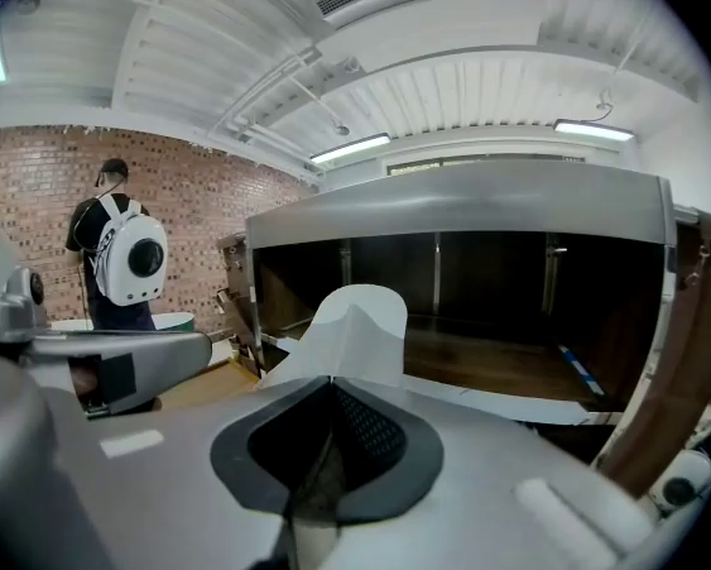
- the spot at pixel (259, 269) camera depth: 44.1 cm
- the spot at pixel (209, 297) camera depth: 187.9 cm
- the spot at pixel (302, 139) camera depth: 251.5 cm
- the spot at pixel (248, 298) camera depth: 48.0 cm
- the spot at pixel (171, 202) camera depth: 137.6 cm
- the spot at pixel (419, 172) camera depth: 20.9 cm
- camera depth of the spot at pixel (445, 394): 26.8 cm
